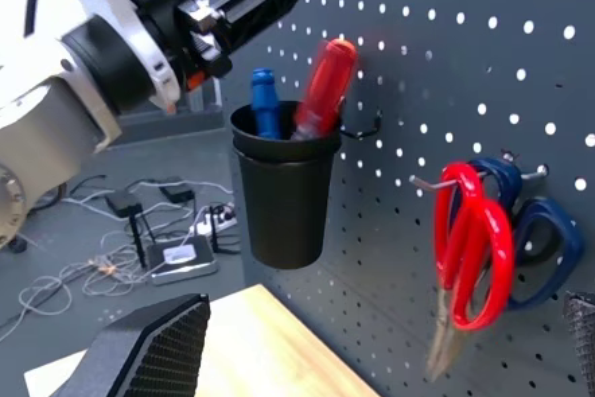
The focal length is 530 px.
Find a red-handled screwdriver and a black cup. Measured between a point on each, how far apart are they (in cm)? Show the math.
Red-handled screwdriver: at (317, 116), depth ≈ 35.6 cm
Black cup: at (283, 172), depth ≈ 35.7 cm
Offset across the image ≈ 4.4 cm
Depth offset = 35.7 − 35.6 = 0.1 cm
Straight-line distance = √(offset across the image² + depth offset²) = √(4.4² + 0.1²) = 4.4 cm
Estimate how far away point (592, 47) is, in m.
0.23
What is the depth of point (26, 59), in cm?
24.7
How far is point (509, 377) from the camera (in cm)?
35.6
